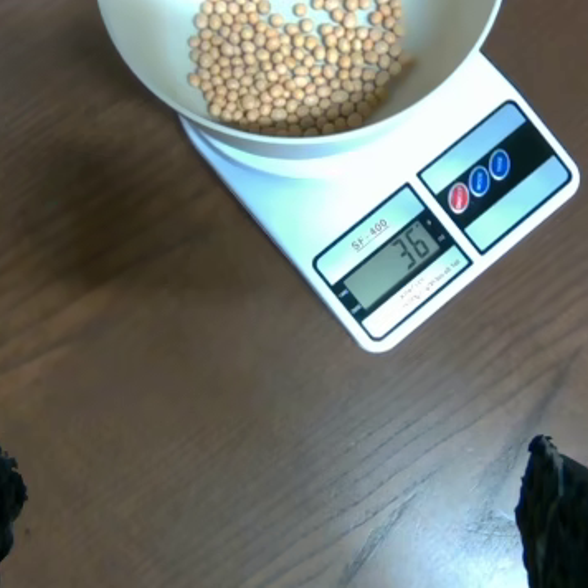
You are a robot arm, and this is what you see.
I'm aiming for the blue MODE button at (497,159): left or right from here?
I'm going with right.
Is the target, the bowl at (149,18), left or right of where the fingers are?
left
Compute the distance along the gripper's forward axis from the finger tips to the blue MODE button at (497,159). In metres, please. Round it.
0.22 metres.
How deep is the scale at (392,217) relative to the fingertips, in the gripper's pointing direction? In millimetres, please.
It's 204 millimetres.
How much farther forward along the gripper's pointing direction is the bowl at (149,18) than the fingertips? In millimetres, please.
About 216 millimetres.
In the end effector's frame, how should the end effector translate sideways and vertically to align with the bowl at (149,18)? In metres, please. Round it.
It's 0.06 metres left and 0.08 metres up in the gripper's frame.
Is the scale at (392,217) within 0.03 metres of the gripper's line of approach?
No.
